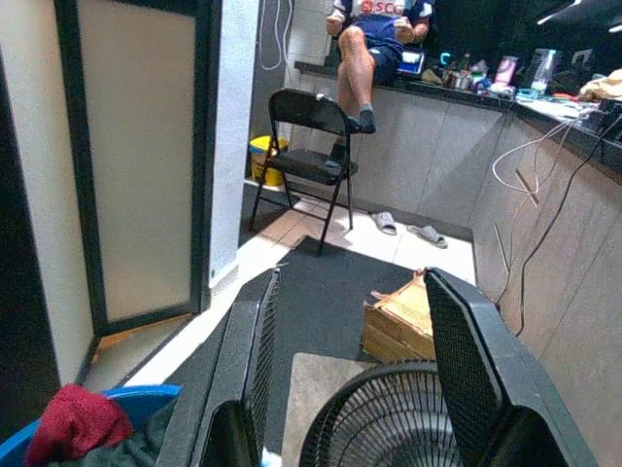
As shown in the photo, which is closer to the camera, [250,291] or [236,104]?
[250,291]

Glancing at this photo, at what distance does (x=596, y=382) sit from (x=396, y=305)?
2.045ft

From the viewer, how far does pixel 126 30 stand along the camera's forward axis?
0.898 metres

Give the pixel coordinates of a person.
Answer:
[374,40]

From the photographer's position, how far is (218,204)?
1.277 metres

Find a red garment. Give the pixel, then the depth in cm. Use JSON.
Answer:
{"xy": [73, 419], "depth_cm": 42.5}

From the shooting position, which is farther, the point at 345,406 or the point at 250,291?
the point at 345,406

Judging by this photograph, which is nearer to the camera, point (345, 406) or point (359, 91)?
point (345, 406)

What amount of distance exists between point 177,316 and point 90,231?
453mm

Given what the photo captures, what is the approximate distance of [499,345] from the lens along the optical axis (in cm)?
7.5

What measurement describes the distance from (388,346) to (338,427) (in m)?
0.797

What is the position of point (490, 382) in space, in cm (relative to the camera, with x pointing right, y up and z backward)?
(3.2, -2.7, -7.0)

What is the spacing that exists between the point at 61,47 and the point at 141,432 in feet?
2.630

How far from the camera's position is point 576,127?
1008 millimetres

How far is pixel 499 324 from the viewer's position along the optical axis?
3.20 inches

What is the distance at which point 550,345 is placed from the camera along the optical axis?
2.840 ft

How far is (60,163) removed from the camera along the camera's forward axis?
86.0 cm

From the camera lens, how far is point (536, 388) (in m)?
0.069

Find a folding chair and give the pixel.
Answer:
(311,146)

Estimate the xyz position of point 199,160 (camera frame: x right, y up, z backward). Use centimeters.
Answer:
(-32.0, 19.8, -114.0)
